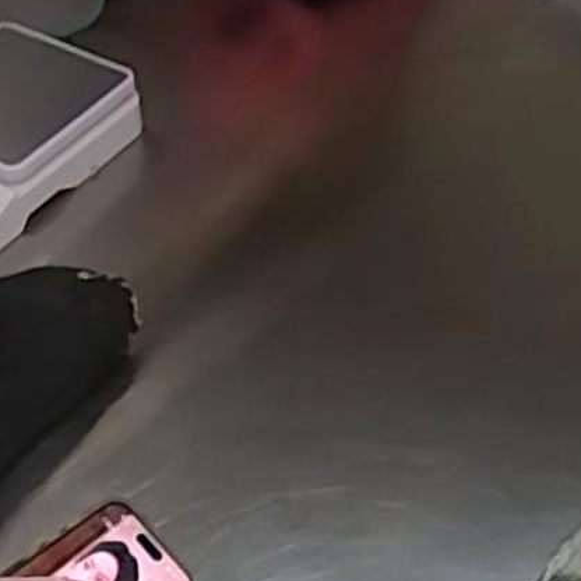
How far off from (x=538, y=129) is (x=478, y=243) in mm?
150

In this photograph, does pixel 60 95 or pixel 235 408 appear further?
pixel 235 408

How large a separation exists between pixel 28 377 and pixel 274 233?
56.4 cm

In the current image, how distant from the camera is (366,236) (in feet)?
3.542

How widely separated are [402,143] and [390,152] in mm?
18

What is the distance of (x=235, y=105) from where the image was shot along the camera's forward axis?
986 mm

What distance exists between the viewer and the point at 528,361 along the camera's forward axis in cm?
110.6

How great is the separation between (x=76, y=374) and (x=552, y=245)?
2.025ft

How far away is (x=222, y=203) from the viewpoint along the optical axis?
108.3 cm

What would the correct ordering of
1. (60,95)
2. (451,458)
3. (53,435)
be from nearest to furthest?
(53,435)
(60,95)
(451,458)

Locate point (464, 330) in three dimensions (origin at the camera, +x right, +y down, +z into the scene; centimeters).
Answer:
(19.8, 4.6, 110.9)

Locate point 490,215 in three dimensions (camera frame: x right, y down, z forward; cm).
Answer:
(21.1, -7.9, 103.4)

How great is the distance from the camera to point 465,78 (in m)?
0.931

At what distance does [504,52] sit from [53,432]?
0.570 metres

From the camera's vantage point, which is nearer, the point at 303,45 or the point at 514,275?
the point at 303,45

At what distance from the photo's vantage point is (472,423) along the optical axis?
3.764ft

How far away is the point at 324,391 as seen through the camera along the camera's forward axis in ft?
3.823

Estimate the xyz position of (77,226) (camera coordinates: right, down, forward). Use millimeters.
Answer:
(-170, -51, 752)

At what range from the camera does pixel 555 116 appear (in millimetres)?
945

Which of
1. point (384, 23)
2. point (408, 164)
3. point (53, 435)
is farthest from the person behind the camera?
point (408, 164)

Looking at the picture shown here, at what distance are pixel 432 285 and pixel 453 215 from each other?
9.0cm

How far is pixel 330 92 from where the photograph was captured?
38.26 inches

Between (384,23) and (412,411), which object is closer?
(384,23)
